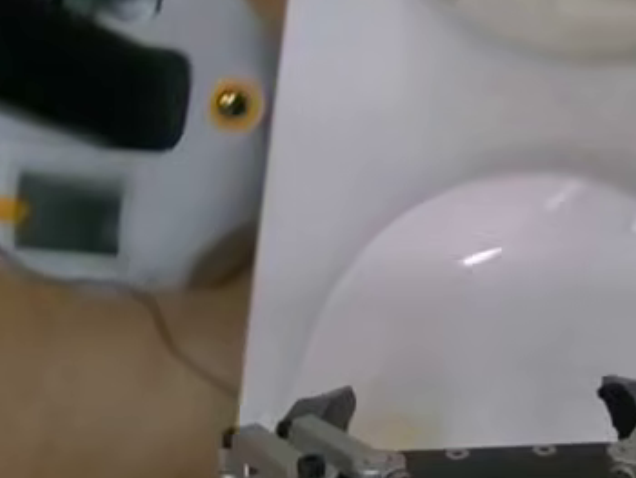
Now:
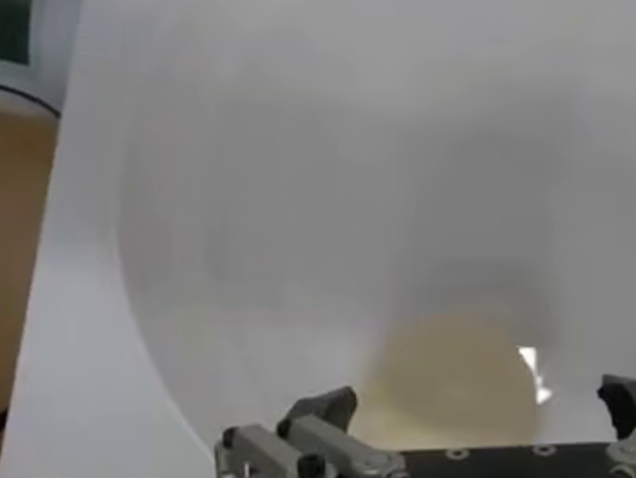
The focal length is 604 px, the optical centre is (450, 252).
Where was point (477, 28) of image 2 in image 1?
[524, 292]
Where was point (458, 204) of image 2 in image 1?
[525, 417]
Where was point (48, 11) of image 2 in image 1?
[134, 211]
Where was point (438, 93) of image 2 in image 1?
[502, 340]
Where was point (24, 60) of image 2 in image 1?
[114, 250]
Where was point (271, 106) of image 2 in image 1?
[389, 361]
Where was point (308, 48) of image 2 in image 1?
[410, 318]
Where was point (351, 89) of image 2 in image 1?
[442, 344]
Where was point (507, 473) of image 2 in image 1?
on the gripper
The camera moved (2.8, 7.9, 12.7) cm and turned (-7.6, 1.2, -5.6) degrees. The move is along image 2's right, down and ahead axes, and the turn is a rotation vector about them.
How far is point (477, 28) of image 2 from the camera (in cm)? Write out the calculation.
Same point in image 1: (524, 292)
Lens distortion: small
Corrected for the turn = (524, 292) rotated by (7.6, -1.2, 5.6) degrees = (511, 218)
Shift in y = 218 − 28 = 190 px
Pixels from centre = 218 − 252 = -34 px
Depth = (focal length × move down − pixels from centre × move ahead) ÷ shift = (604 × 7.9 − (-34) × 12.7) ÷ 190 = (4771.6 − (-431.8)) ÷ 190 = 5203.4 ÷ 190 = 27.4 cm
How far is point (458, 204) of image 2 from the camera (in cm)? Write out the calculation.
Same point in image 1: (525, 417)
Lens distortion: small
Corrected for the turn = (525, 417) rotated by (7.6, -1.2, 5.6) degrees = (498, 339)
Shift in y = 339 − 204 = 135 px
Pixels from centre = 339 − 252 = 87 px
Depth = (focal length × move down − pixels from centre × move ahead) ÷ shift = (604 × 7.9 − 87 × 12.7) ÷ 135 = (4771.6 − 1104.9) ÷ 135 = 3666.7 ÷ 135 = 27.2 cm
